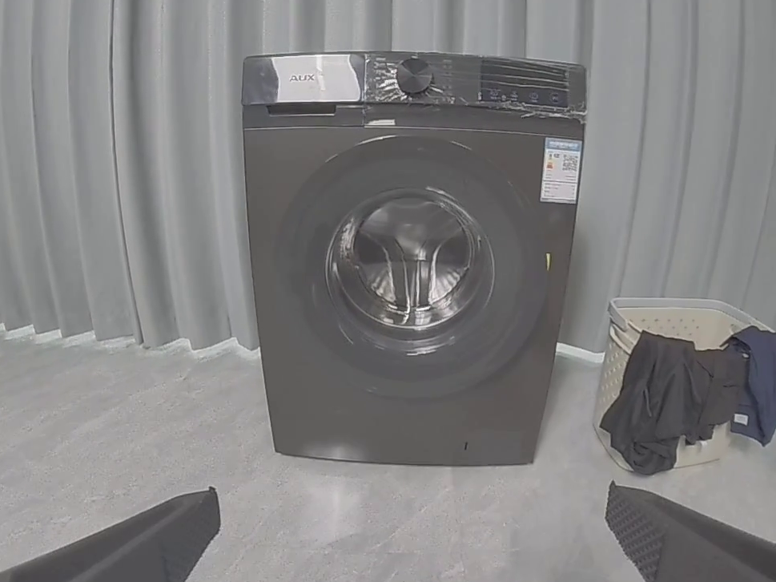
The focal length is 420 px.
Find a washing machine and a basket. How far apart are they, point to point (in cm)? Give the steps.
Washing machine: at (412, 189), depth ≈ 70.6 cm
Basket: at (705, 321), depth ≈ 98.5 cm
Offset across the image ≈ 85.2 cm
Depth offset = 98.5 − 70.6 = 27.9 cm
Distance = √(offset across the image² + depth offset²) = √(85.2² + 27.9²) = 89.7 cm
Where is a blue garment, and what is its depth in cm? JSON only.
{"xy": [759, 407], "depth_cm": 71.3}
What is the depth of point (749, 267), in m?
1.279
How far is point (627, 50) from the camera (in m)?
1.087
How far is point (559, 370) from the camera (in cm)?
133.4
